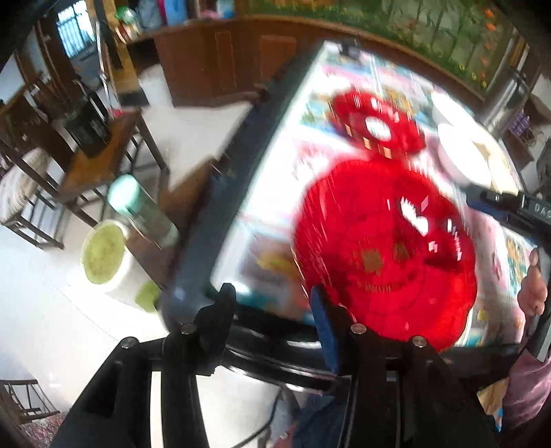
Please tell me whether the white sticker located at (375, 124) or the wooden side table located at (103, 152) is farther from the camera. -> wooden side table
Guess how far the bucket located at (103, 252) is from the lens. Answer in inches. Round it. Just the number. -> 22
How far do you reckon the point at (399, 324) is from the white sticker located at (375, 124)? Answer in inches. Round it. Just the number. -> 11
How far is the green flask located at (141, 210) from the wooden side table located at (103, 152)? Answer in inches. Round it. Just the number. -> 23
